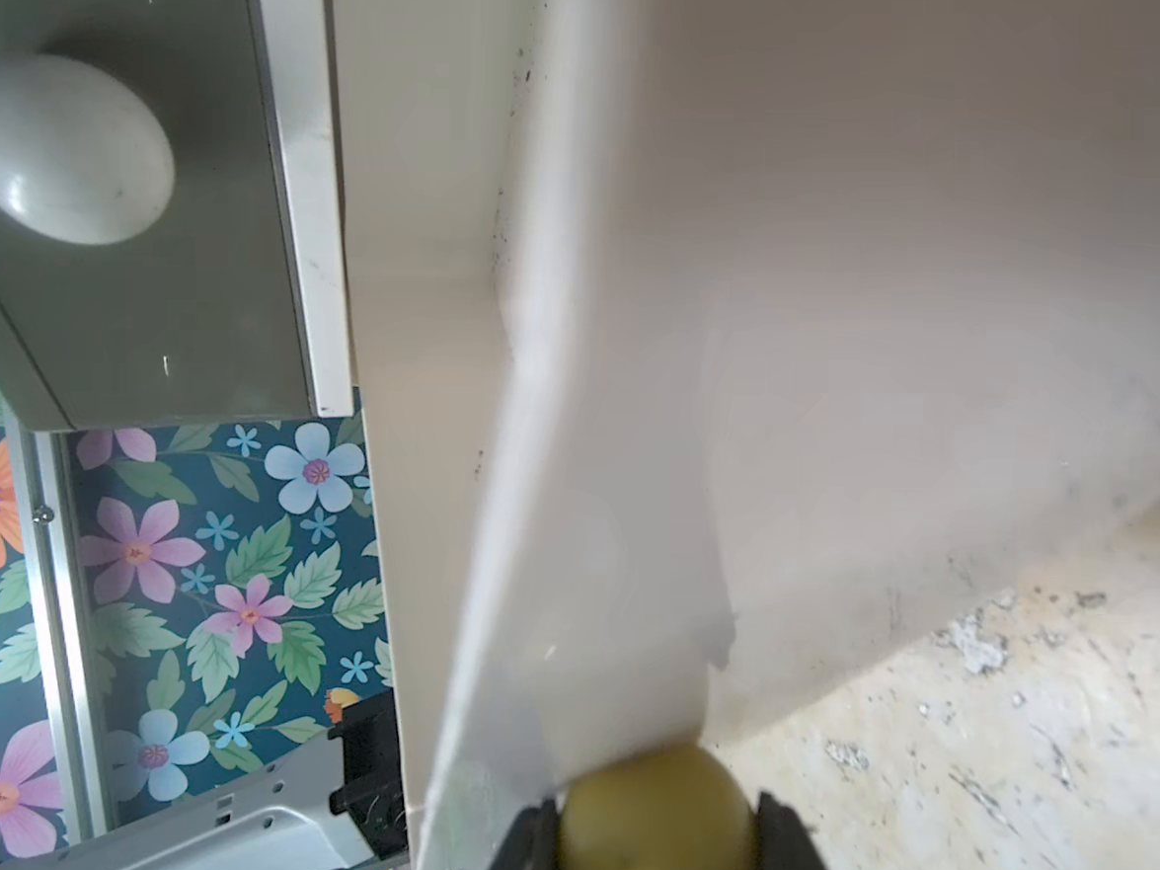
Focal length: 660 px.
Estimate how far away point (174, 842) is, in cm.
36.5
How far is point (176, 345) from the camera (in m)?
0.172
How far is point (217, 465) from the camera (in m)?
0.651
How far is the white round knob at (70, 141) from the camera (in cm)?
11.1
